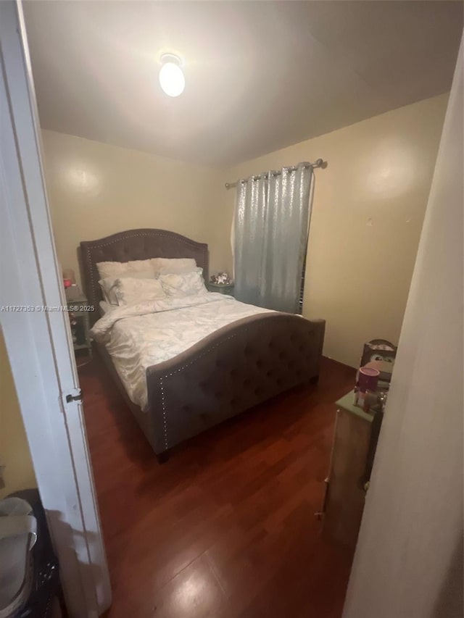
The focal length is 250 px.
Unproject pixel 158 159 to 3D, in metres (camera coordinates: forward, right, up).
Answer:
(3.08, -0.91, 1.85)

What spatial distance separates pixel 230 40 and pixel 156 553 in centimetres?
253

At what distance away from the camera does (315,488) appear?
1.41 meters

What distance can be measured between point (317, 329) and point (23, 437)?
1.96 meters

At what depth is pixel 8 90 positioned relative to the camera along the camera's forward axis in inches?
19.6

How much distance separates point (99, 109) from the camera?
2000 millimetres

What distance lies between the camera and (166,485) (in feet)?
4.59

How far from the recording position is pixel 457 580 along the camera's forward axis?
14.1 inches

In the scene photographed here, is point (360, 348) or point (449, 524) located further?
point (360, 348)

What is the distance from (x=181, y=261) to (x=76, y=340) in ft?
4.95

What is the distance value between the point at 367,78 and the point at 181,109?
52.1 inches

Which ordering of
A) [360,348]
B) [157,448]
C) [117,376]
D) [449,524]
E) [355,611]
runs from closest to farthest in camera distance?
[449,524]
[355,611]
[157,448]
[117,376]
[360,348]

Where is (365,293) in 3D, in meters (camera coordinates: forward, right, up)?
(2.43, 1.29, 0.15)

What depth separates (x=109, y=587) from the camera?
0.92 meters

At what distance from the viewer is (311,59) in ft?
4.77

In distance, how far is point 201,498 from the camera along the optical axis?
1339 millimetres

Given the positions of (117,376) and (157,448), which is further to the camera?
(117,376)

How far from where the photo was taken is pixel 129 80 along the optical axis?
5.29 feet

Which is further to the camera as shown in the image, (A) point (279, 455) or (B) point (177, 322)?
(B) point (177, 322)

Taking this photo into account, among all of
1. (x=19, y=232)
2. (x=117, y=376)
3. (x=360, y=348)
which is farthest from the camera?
(x=360, y=348)

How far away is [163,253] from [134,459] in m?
2.38

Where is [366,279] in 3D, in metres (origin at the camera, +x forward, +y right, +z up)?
(2.39, 1.29, 0.29)

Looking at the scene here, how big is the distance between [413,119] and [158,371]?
2627 mm
